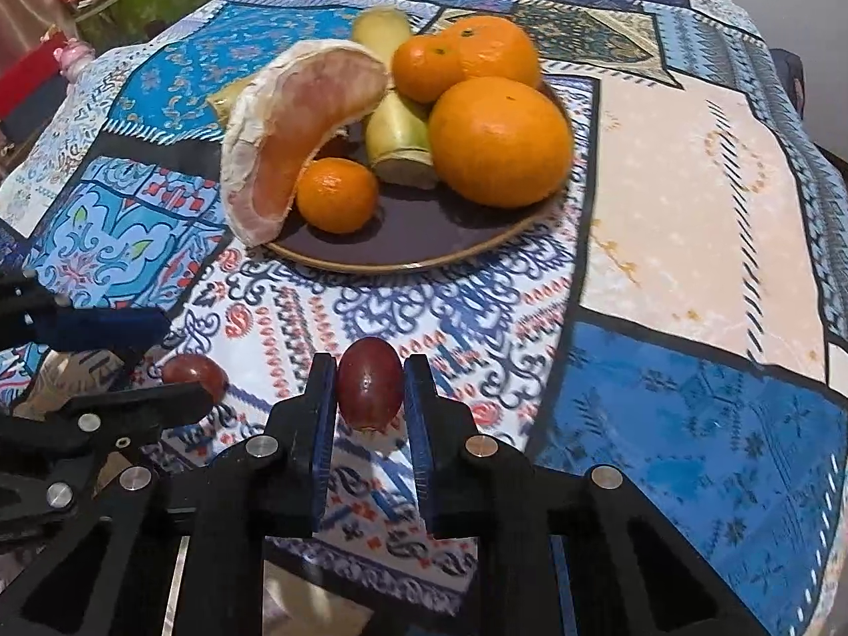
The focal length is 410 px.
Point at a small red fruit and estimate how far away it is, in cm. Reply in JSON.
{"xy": [368, 373], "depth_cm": 11.7}
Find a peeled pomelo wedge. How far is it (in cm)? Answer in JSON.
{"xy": [319, 87], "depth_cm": 17.5}
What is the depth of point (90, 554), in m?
0.048
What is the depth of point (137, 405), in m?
0.114
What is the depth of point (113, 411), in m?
0.108
